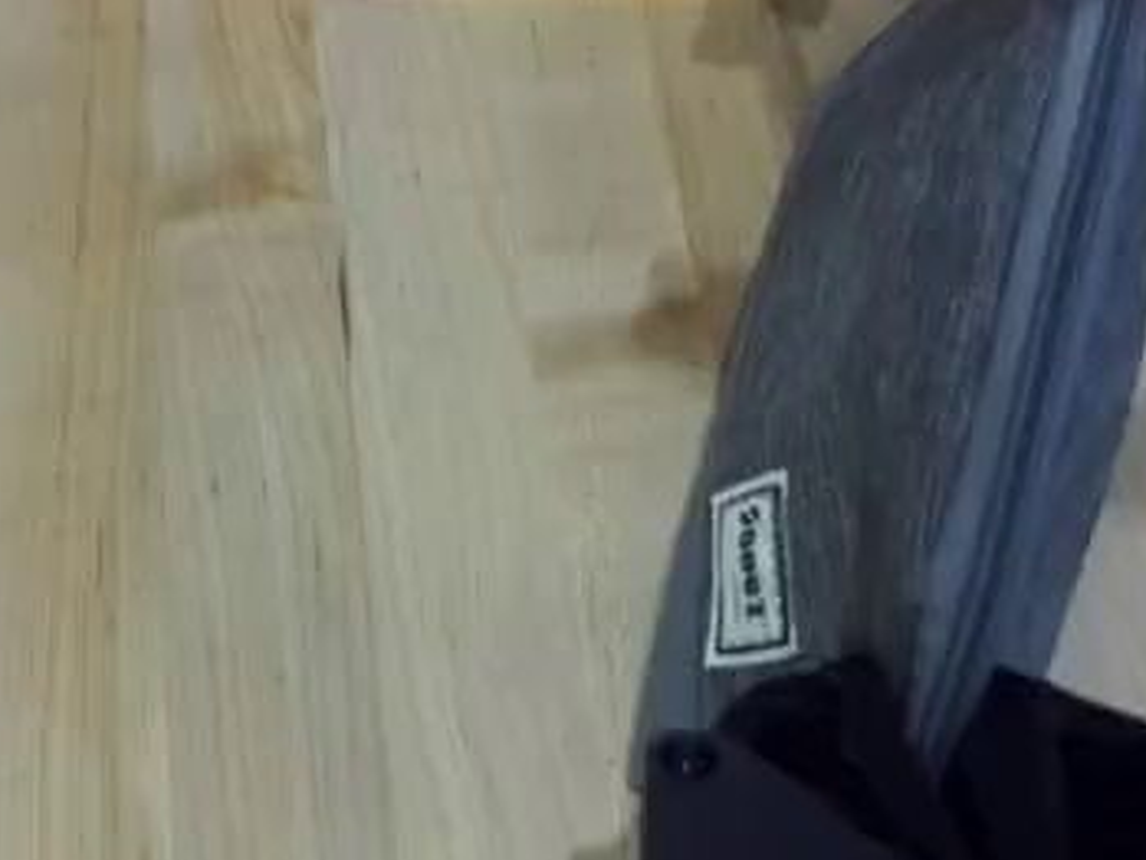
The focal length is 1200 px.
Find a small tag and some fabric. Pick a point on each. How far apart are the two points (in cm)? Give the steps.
Small tag: pixel (750, 507), depth ≈ 22.4 cm
Fabric: pixel (934, 359), depth ≈ 20.4 cm
Gap across the image ≈ 3.8 cm
Depth gap = 22.4 - 20.4 = 2.0 cm
Total distance = sqrt(gap across the image^2 + depth gap^2) = sqrt(3.8^2 + 2.0^2) = 4.3 cm
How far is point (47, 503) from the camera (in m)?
0.278
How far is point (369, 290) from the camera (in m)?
0.304
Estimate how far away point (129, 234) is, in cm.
30.7
